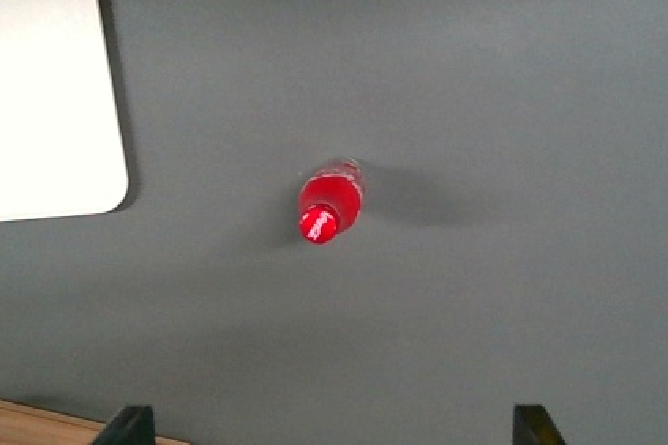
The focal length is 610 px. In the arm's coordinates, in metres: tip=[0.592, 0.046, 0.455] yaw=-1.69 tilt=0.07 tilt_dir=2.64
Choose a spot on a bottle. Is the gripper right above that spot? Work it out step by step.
Bottle: pixel (329, 202)
Spot straight below the gripper: (369, 171)
Error right in the image ≈ -0.028 m
Error up in the image ≈ -0.003 m
Image right, in the arm's axes = (cos(yaw), sin(yaw)) = (cos(-1.69), sin(-1.69)) = (-0.119, -0.993)
Image up, in the arm's axes = (-sin(yaw), cos(yaw)) = (0.993, -0.119)
Move = error right × image right + error up × image up = -0.028 × (-0.119, -0.993) + (-0.003) × (0.993, -0.119) = (0.000, 0.028) m
Target = tip + move = (0.592, 0.046) + (0.000, 0.028) = (0.592, 0.074) m
Length of the move = √(0.000² + 0.028²) = 0.028 m
Lined up (within 0.02 m)? 0.028 ≥ 0.02, so no
